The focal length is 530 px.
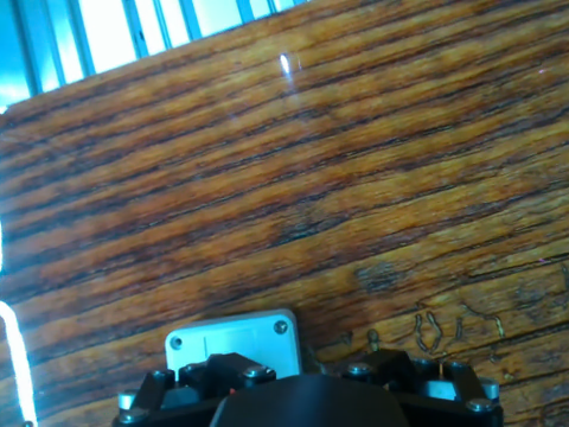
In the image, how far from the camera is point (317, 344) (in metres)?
0.361

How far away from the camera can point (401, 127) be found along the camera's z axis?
0.369 meters

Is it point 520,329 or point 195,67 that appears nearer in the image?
point 520,329

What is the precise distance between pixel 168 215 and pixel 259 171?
6.9 centimetres

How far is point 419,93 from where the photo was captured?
0.370 meters

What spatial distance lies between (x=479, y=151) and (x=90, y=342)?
0.969 ft

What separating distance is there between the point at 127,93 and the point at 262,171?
111mm

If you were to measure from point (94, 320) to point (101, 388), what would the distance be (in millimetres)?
45

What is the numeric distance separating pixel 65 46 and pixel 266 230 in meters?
0.195

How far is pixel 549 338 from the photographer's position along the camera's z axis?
0.350 metres

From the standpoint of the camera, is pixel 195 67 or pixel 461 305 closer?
pixel 461 305

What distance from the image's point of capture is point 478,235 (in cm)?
35.9

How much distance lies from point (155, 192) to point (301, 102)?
0.392 ft

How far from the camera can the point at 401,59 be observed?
37.3 centimetres

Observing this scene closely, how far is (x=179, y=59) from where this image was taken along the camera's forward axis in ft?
1.263

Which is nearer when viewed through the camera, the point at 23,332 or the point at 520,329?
the point at 520,329

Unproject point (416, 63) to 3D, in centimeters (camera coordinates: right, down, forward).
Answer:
(9.3, -10.6, 37.2)

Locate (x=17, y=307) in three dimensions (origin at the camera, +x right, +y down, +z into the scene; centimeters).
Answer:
(-18.1, 6.4, 37.8)

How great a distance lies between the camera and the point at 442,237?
1.183 feet

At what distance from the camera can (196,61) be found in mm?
384

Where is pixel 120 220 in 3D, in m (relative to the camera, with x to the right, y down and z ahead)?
(-0.113, 0.004, 0.378)
